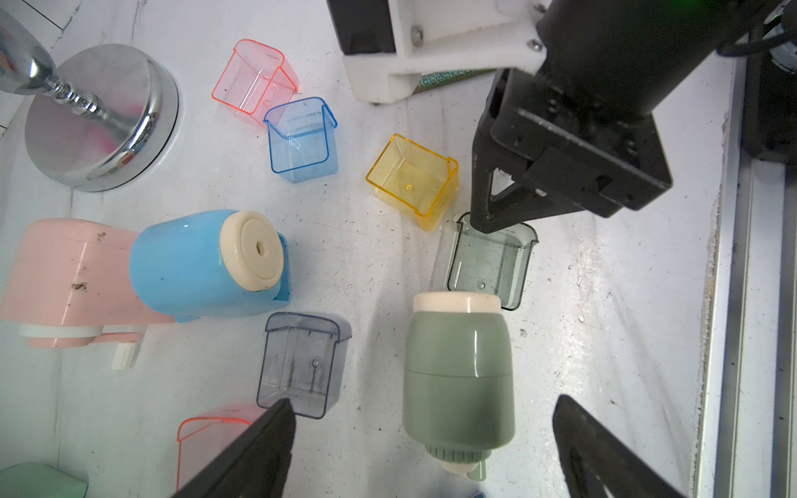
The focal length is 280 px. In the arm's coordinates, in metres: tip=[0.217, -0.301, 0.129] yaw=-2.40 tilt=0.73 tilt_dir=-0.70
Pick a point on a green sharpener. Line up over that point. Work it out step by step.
Green sharpener: at (459, 374)
Going straight down, the gripper lands at: (421, 387)
Gap right in the image: about 0.017 m
Gap up in the image: about 0.006 m
Image right, in the arm's axes = (cos(yaw), sin(yaw)) = (cos(-2.40), sin(-2.40)) = (-0.737, -0.675)
Image up, in the arm's axes = (-sin(yaw), cos(yaw)) = (0.675, -0.737)
Move = gap right * image right + gap up * image up = 0.017 * (-0.737, -0.675) + 0.006 * (0.675, -0.737) = (-0.008, -0.016) m
Goal = tip + move = (0.217, -0.301) + (-0.008, -0.016) = (0.209, -0.317) m
Distance to move = sqrt((-0.008)^2 + (-0.016)^2) = 0.018 m
Lined up to begin with (within 0.02 m)? 0.018 < 0.02, so yes
